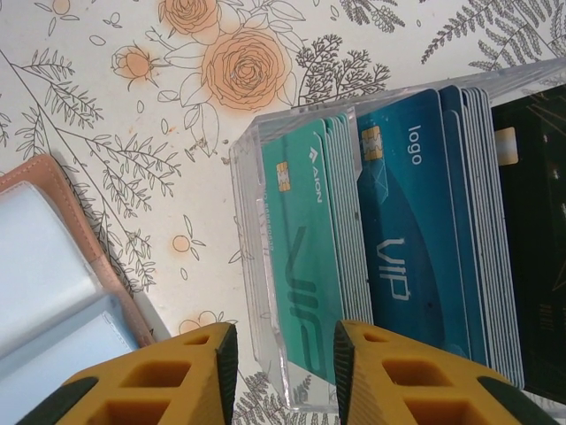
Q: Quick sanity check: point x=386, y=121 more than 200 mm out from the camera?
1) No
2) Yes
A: 1) No
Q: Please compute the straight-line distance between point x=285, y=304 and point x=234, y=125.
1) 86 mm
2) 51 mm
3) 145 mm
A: 1) 86 mm
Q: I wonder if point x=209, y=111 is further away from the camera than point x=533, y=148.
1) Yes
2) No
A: 1) Yes
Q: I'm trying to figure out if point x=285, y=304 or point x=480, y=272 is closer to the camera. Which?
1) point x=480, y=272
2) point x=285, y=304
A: 1) point x=480, y=272
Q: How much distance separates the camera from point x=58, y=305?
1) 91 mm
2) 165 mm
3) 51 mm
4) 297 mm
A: 2) 165 mm
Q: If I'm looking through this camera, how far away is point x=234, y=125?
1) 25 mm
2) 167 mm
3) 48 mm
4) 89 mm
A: 2) 167 mm
